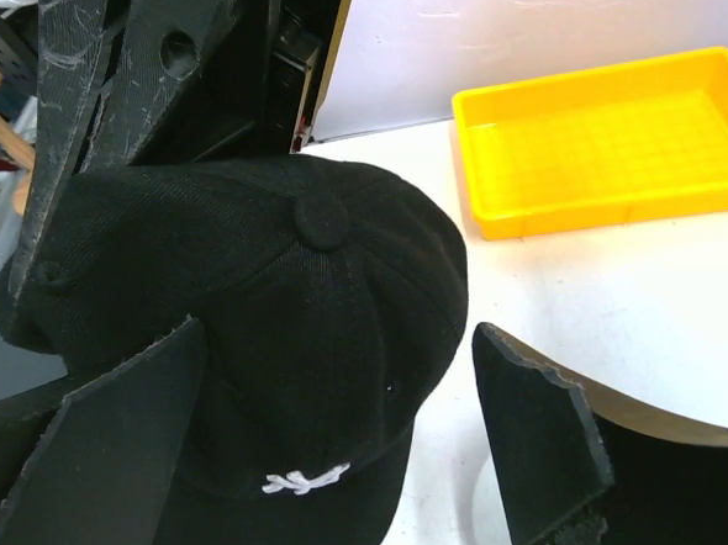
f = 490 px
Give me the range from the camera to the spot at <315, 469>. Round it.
Approx. 15 cm.
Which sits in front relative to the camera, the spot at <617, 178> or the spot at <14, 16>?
The spot at <14, 16>.
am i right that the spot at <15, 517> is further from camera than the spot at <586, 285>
Nope.
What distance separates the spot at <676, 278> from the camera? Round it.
Approx. 56 cm.
